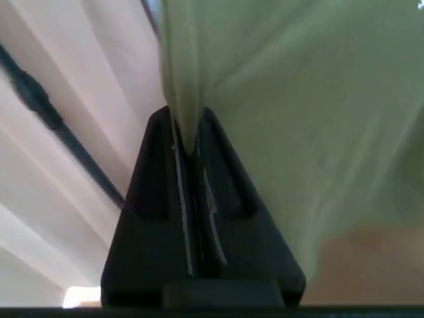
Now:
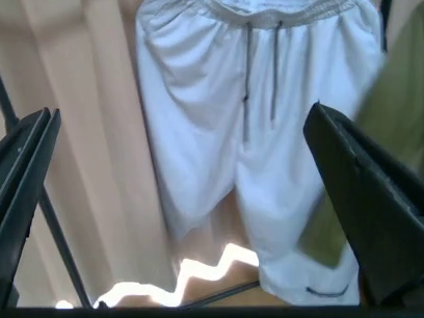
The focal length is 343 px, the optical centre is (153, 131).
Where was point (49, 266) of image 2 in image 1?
[96, 228]
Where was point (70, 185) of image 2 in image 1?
[91, 140]
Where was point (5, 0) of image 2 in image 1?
out of view
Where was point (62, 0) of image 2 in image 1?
out of view
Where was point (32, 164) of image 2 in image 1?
on the gripper
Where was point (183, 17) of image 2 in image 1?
out of view
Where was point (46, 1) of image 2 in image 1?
out of view
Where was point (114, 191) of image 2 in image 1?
[139, 129]
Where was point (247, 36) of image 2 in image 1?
out of view
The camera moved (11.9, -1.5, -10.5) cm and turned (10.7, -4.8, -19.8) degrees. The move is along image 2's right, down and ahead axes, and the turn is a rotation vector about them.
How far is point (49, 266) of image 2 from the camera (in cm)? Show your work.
Match in image 1: (96, 228)
Lens distortion: small
Corrected for the turn = (96, 228) rotated by (-10.7, 4.8, 19.8) degrees = (80, 276)
Parallax in x = 80 - 49 = 31 px
Pixels from centre = 80 - 153 = -73 px
Depth = (focal length * move right - pixels from centre * move ahead) / parallax = (343 * 11.9 - (-73) * (-10.5)) / 31 = (4081.7 - 766.5) / 31 = 3315.2 / 31 = 106.9 cm
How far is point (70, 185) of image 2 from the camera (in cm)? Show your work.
Match in image 1: (91, 140)
Lens distortion: small
Corrected for the turn = (91, 140) rotated by (-10.7, 4.8, 19.8) degrees = (109, 186)
Parallax in x = 109 - 70 = 39 px
Pixels from centre = 109 - 153 = -44 px
Depth = (focal length * move right - pixels from centre * move ahead) / parallax = (343 * 11.9 - (-44) * (-10.5)) / 39 = (4081.7 - 462) / 39 = 3619.7 / 39 = 92.8 cm
